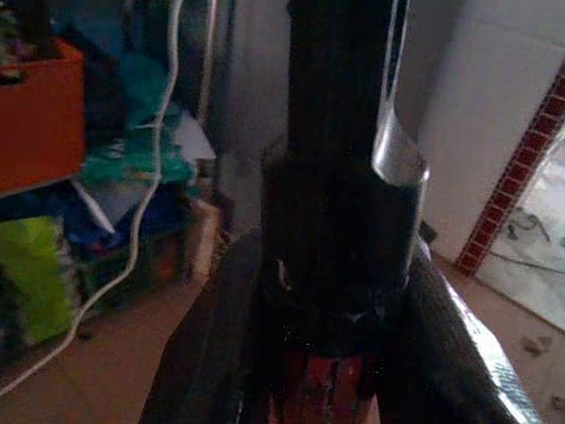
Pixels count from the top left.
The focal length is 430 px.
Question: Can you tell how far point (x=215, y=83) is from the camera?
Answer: 39 inches

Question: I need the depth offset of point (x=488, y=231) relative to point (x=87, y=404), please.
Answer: 17 inches

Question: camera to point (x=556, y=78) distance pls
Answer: 42 inches

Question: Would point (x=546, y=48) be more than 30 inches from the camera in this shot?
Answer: yes

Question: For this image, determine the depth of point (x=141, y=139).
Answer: 34 inches

